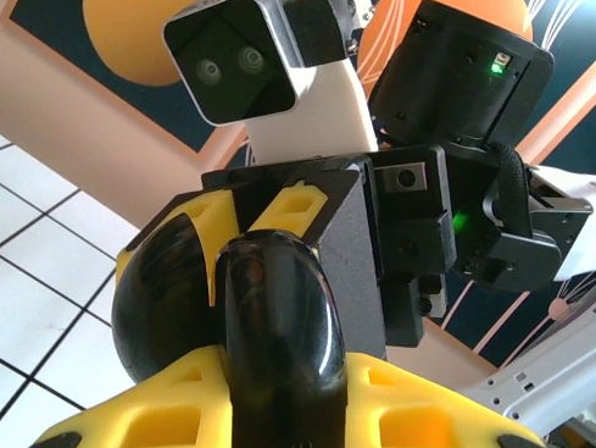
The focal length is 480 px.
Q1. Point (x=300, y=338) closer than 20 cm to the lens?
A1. yes

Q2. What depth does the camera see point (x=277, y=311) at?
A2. 7.5 cm

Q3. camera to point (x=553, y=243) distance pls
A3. 25.8 cm

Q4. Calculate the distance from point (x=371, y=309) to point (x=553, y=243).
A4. 16.5 cm

